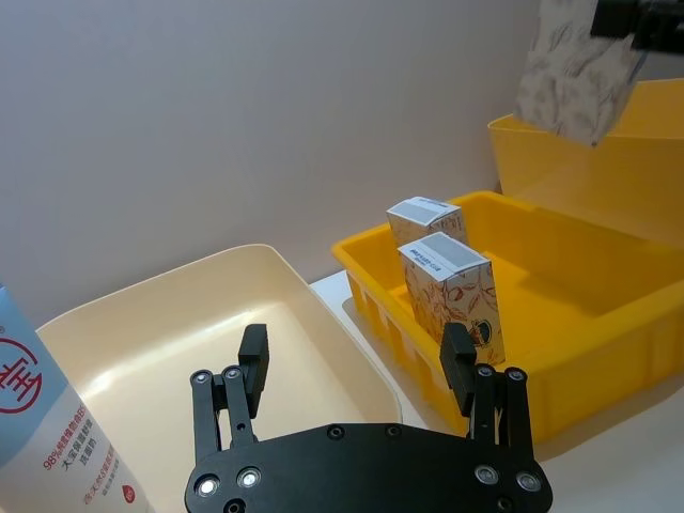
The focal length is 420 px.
Which of the spot at pixel 460,78 and the spot at pixel 678,203 is the camera farther from? spot at pixel 460,78
How long would a straight line from the spot at pixel 193,125 to the spot at pixel 377,441 be (cm)? 38.1
How far is the spot at pixel 460,78 to the spot at pixel 678,203 (cm)? 27.5
What's the distance to the spot at pixel 377,441 from the camera position (cm)? 12.1
is the spot at pixel 278,261 further away than 90 cm from cam
(yes/no) No
Determine whether the spot at pixel 193,125 is positioned farther from the camera than the spot at pixel 594,77. (yes/no) Yes
Check whether the distance from the camera to the spot at pixel 94,224 is below 90 cm. (yes/no) Yes
